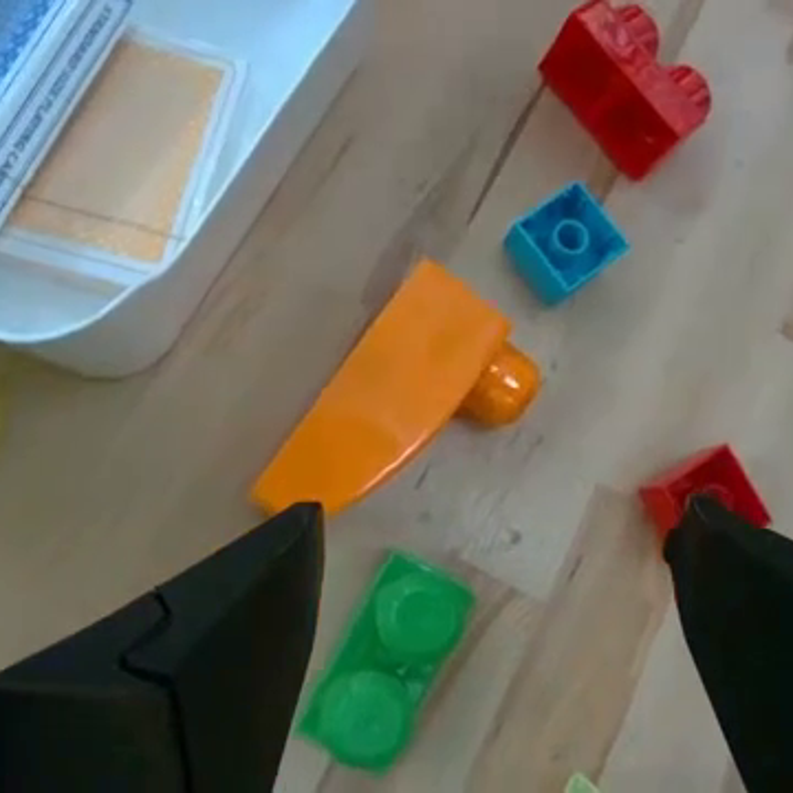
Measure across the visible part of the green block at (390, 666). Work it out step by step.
True span ≈ 3.0 cm
Edge pixels: (341, 641), (429, 686)
Apparent span = √((429 − 341)² + (686 − 641)²) = 99 px
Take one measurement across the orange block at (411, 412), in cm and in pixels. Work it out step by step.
True span ≈ 8.3 cm
Edge pixels: (334, 512), (492, 309)
Apparent span = √((492 − 334)² + (512 − 309)²) = 257 px
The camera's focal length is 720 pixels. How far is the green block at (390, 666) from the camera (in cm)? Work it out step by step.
Depth = focal length × true span / apparent span = 720 × 3.0 / 99 = 21.8 cm
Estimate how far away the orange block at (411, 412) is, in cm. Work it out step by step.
Depth = focal length × true span / apparent span = 720 × 8.3 / 257 = 23.3 cm
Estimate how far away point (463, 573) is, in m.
0.25
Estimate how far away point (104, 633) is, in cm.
6.6
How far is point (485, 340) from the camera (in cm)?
23.4
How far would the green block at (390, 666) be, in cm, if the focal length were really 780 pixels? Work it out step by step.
Depth = focal length × true span / apparent span = 780 × 3.0 / 99 = 23.6 cm
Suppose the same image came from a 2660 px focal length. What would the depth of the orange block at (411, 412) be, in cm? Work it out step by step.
Depth = focal length × true span / apparent span = 2660 × 8.3 / 257 = 85.9 cm
